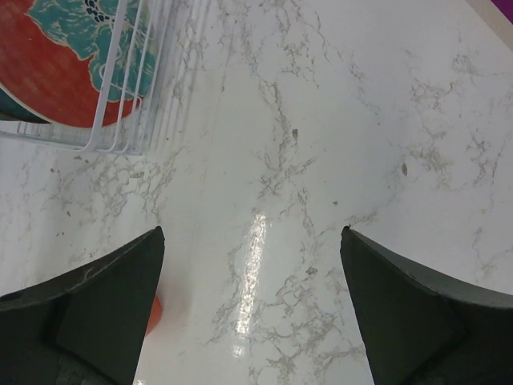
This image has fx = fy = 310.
What is the projected distance from the fingertips to the plate seen at (56, 40) along the approach direction in cm? Roughly is fine. Format: JSON
=> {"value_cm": 30}
How far laterally do the gripper fingers have to travel to be aligned with the plate seen at (56, 40) in cm? Roughly is fine. Format: JSON Count right as positive.
=> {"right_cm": -24}
